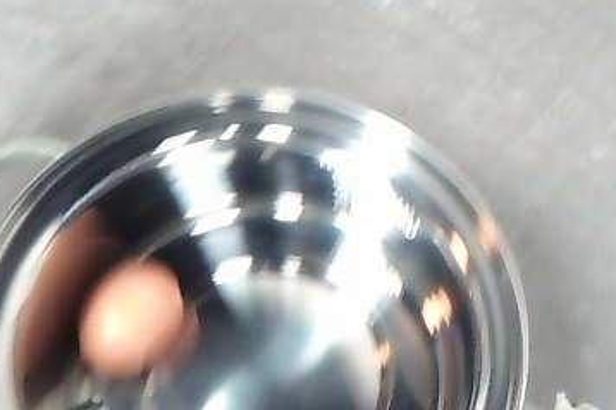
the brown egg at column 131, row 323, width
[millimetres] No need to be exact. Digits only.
47
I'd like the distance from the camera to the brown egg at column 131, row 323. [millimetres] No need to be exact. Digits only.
369
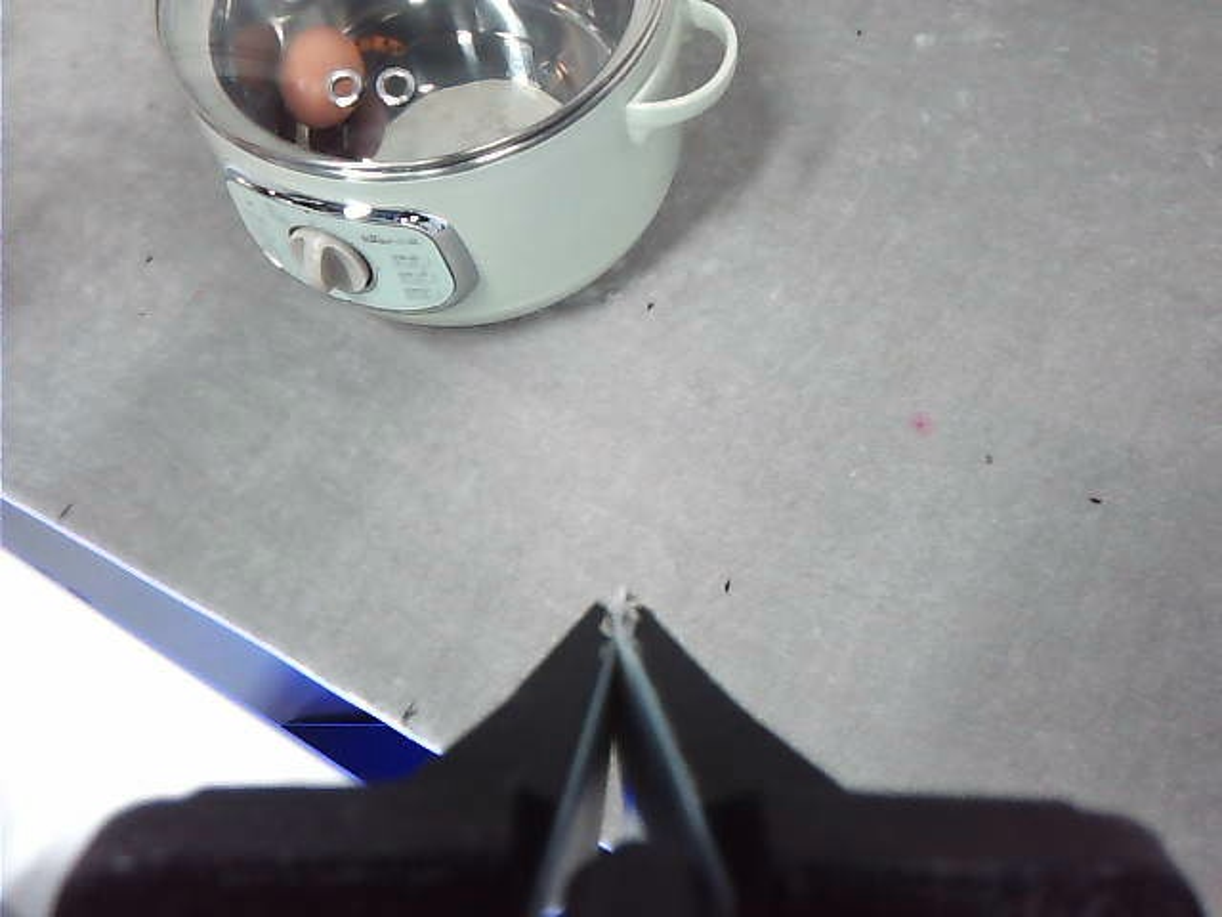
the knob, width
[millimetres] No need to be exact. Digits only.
39
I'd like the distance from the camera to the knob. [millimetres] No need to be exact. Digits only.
400
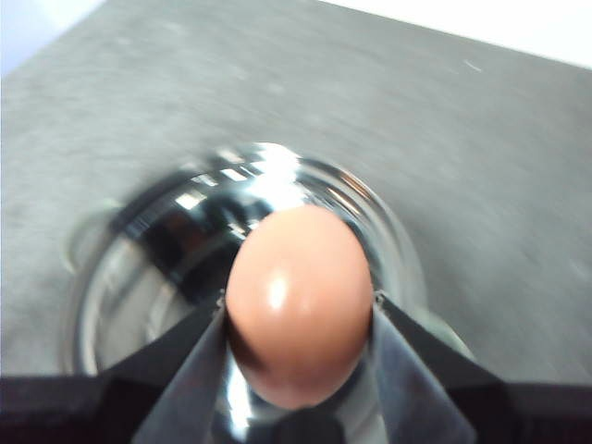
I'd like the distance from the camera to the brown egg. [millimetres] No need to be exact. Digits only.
103
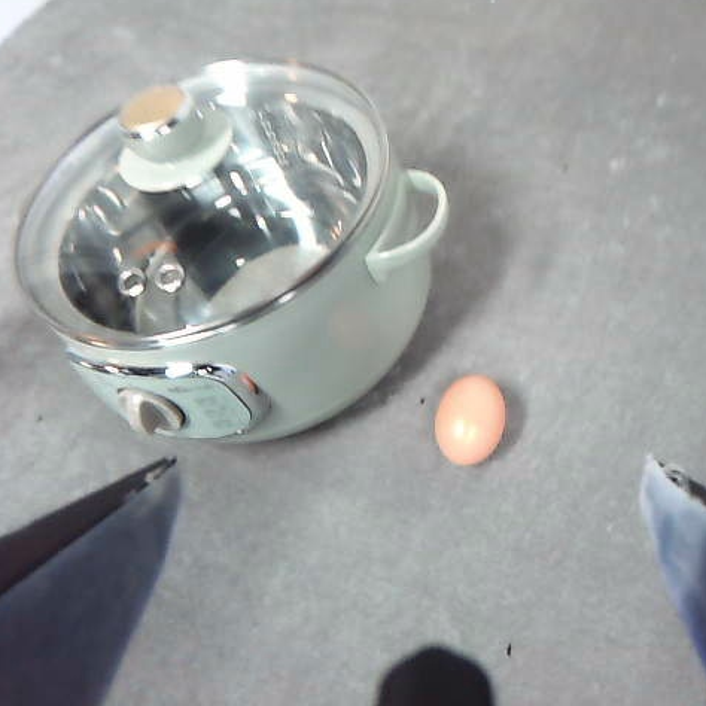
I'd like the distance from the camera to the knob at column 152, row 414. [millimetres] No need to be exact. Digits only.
389
